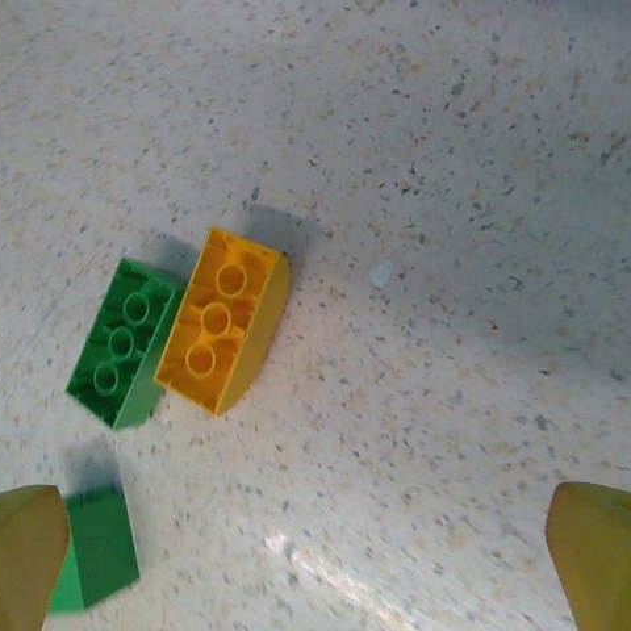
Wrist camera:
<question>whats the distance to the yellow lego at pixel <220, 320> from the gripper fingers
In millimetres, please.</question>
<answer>112 millimetres</answer>
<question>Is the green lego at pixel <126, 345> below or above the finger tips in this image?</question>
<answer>above</answer>
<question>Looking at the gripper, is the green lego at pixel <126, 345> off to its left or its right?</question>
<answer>left</answer>
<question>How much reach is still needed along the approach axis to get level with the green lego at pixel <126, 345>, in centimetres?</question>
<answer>11.9 centimetres</answer>
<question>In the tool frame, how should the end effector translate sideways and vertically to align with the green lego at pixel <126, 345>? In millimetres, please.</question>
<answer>73 millimetres to the left / 32 millimetres down</answer>
